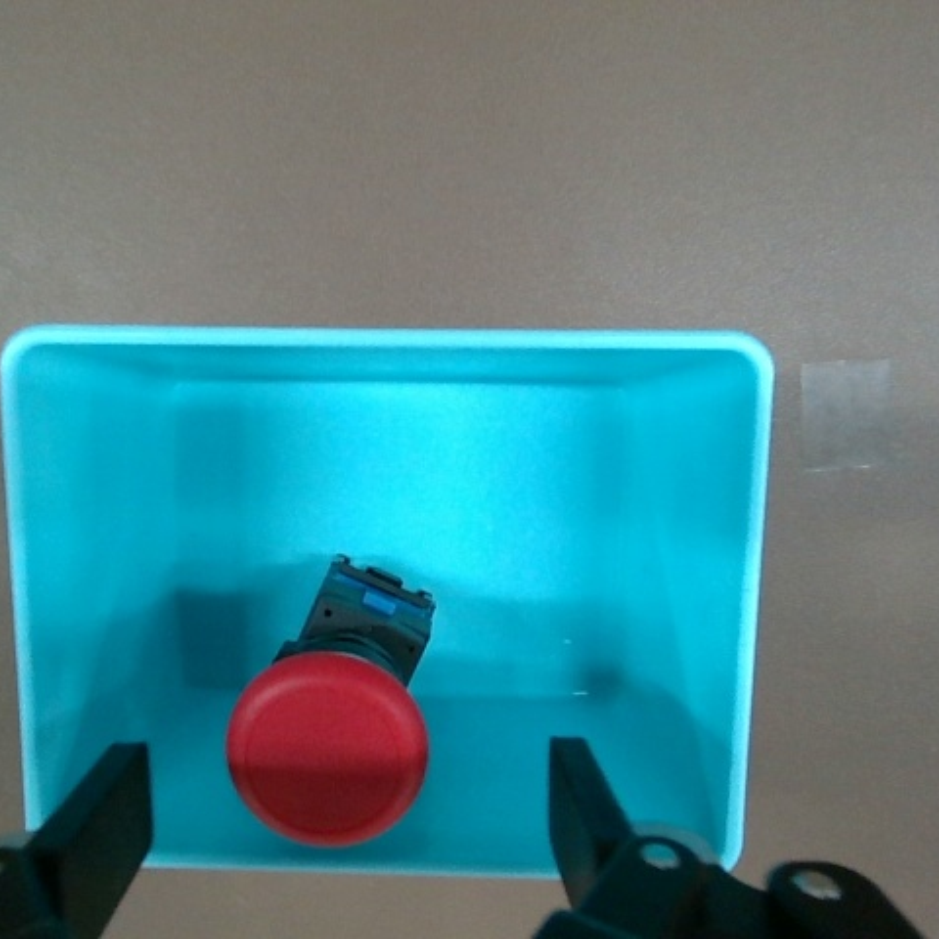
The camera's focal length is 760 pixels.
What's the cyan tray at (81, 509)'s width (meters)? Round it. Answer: 0.14 meters
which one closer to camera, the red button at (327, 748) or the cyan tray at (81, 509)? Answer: the red button
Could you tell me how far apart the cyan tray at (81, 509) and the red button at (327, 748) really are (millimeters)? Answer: 74 millimeters
